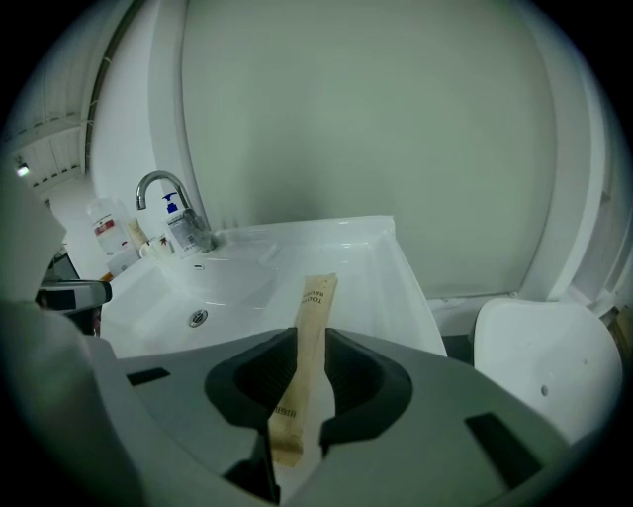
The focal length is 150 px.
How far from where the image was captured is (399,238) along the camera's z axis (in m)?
0.46

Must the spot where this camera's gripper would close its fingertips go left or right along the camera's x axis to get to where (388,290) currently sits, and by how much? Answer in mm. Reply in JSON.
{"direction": "right", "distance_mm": 110}

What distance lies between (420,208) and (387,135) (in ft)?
0.78

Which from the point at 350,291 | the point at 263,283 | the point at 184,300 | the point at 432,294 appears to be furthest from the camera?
the point at 432,294

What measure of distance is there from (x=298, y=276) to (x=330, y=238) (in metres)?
0.13

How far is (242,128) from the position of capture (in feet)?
1.28

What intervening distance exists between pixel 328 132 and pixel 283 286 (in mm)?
431

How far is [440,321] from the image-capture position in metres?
0.44

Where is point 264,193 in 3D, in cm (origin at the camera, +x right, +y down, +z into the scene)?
(-18.3, -21.9, 49.7)

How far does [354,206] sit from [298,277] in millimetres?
303

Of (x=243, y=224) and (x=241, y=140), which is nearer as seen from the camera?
(x=241, y=140)

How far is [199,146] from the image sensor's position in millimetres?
447

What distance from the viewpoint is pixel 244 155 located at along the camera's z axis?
0.44m

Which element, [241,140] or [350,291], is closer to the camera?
[350,291]

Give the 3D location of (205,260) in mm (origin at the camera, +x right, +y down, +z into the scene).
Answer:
(-315, 17, 370)

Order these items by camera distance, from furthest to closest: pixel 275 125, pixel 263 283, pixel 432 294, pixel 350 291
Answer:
pixel 432 294 > pixel 275 125 > pixel 263 283 > pixel 350 291

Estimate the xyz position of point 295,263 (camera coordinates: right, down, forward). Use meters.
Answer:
(-0.043, 0.019, 0.314)

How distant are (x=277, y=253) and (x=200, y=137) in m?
0.62

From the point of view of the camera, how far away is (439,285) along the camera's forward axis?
1.623 feet

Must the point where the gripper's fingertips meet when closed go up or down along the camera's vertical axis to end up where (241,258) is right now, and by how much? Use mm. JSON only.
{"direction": "up", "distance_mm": 43}

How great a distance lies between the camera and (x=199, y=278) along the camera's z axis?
39.2 centimetres

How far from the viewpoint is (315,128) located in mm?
359

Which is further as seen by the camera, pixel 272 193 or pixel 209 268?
pixel 272 193

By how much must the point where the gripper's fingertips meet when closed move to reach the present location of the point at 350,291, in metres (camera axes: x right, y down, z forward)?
(0.060, 0.003, 0.113)

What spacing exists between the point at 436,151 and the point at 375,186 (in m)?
0.22

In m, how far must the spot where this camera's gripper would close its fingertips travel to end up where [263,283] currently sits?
0.25

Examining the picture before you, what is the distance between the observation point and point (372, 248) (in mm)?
304
